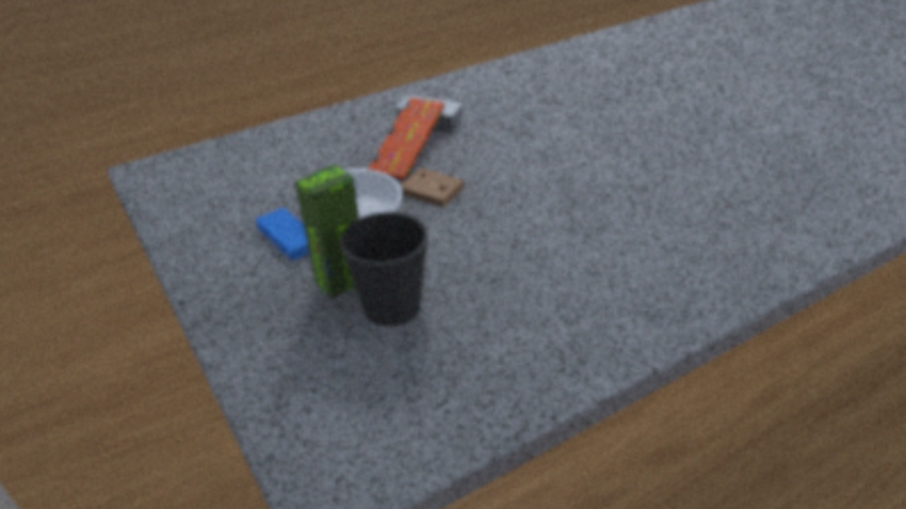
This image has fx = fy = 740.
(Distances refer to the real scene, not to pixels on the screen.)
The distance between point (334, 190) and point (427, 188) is 225 millimetres.
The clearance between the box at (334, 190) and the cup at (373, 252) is 10 millimetres.
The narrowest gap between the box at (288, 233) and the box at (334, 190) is 50 millimetres.
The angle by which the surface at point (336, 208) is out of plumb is 0°.
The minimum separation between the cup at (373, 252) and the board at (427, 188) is 154 millimetres.
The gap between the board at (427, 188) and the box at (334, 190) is 146 millimetres.
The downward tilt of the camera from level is 38°.
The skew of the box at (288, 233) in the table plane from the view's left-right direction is 51°.
